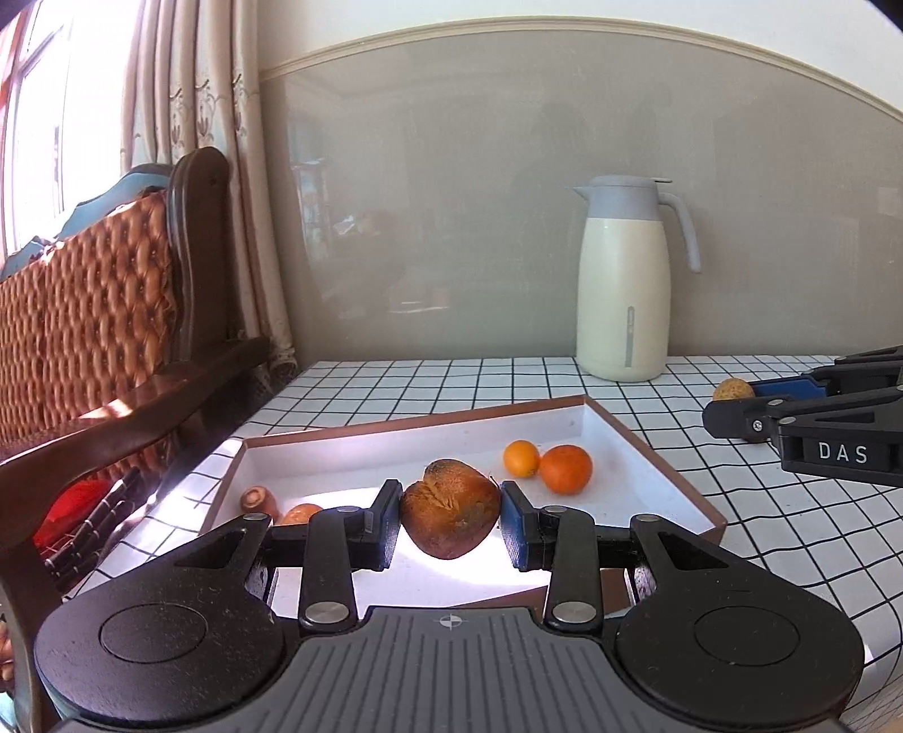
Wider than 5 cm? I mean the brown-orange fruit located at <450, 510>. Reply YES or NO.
NO

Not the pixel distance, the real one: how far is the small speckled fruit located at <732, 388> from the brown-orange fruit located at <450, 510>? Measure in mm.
Looks like 160 mm.

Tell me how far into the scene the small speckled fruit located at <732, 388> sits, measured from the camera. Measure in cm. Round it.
18 cm or so.

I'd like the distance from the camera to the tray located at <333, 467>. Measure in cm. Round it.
Its depth is about 38 cm.

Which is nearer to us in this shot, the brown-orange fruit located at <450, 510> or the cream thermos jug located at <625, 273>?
The brown-orange fruit, by the look of it.

